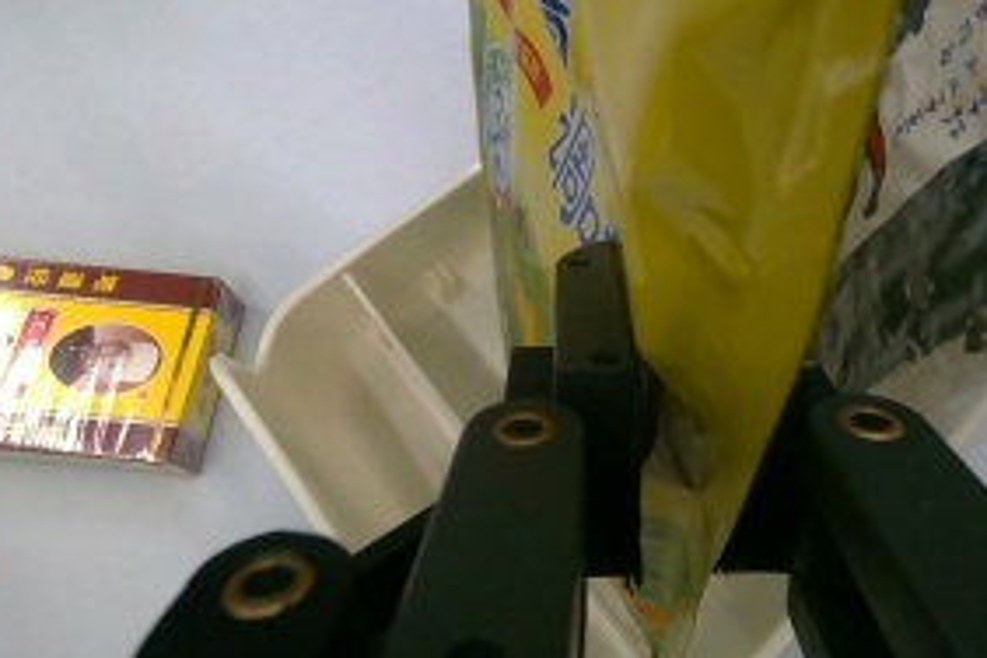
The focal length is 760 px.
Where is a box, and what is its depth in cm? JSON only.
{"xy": [15, 355], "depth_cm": 22.9}
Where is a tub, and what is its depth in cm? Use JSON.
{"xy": [369, 355], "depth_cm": 24.3}
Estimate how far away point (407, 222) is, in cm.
22.5
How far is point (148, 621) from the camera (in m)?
0.223
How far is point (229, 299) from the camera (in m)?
0.250
